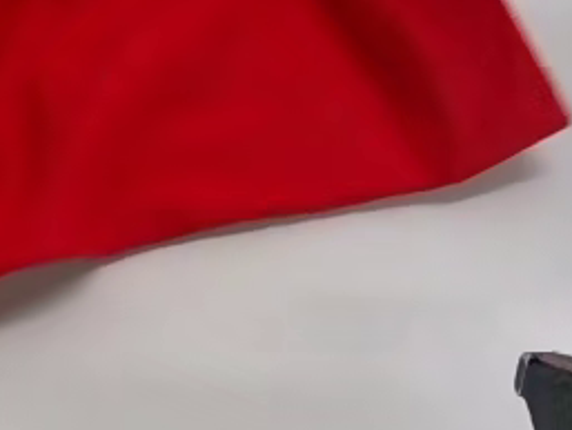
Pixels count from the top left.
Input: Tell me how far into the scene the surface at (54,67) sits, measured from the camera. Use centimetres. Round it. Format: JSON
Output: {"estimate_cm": 15}
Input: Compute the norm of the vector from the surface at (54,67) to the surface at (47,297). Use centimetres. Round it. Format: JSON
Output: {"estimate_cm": 4}
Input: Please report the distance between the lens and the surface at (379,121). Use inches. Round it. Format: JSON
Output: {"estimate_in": 6}
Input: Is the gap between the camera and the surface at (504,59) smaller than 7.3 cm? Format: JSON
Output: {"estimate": false}
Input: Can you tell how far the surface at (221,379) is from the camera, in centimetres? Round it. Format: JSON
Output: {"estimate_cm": 12}
